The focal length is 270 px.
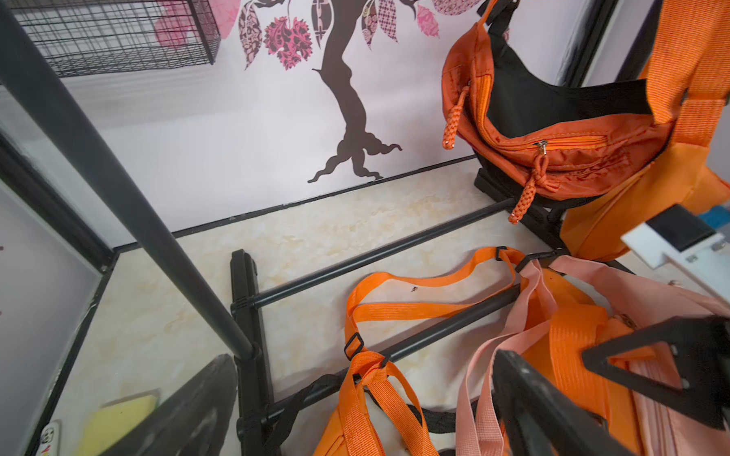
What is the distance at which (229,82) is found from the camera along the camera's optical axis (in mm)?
476

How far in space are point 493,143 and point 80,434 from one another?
0.612 metres

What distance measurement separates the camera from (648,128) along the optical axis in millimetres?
304

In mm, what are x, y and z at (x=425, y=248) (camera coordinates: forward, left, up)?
(530, -116, -35)

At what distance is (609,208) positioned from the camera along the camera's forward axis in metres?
0.369

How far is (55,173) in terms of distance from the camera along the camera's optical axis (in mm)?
457

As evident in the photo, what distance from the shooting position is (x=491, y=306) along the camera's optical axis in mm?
417

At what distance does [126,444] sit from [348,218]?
530 millimetres

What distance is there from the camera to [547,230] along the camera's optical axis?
523 millimetres

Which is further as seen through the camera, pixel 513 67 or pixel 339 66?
pixel 339 66

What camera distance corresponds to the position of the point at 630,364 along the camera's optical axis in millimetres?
258

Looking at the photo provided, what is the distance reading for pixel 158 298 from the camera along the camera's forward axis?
1.545 ft

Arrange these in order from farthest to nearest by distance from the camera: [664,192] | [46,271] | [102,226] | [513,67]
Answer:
[102,226], [46,271], [513,67], [664,192]

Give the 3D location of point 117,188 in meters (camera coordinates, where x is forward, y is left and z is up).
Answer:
(0.174, 0.161, 0.024)

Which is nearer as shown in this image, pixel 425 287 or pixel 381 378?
pixel 381 378

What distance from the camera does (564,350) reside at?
1.008 ft

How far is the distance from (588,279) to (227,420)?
0.462 meters

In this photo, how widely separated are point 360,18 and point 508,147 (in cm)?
36.7

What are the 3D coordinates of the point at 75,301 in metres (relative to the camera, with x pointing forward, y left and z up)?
(0.486, 0.521, -0.123)

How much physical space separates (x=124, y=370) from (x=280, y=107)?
0.474 meters

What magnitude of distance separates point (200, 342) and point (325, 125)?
17.41 inches

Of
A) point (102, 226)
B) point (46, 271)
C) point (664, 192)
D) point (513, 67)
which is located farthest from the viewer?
point (102, 226)

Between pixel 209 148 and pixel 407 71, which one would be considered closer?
pixel 209 148
